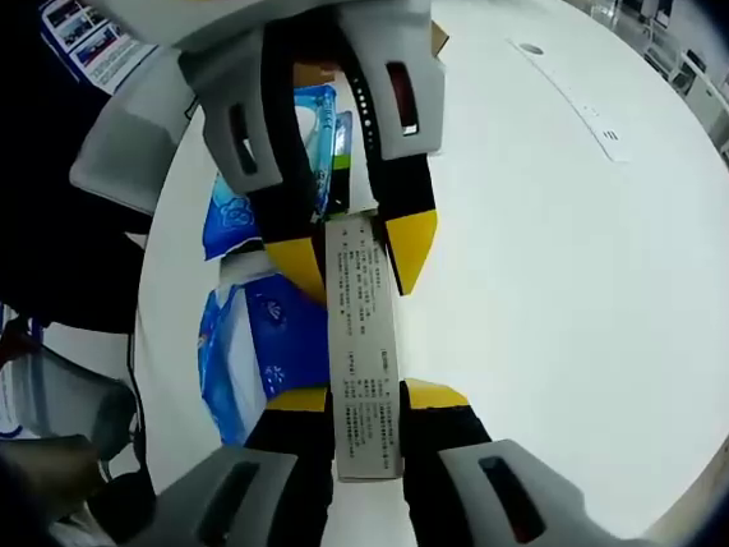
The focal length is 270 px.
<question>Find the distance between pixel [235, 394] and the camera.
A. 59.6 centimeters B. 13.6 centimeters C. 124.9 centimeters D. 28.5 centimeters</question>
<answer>B.</answer>
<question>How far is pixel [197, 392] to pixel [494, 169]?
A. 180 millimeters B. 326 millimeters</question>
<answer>B.</answer>
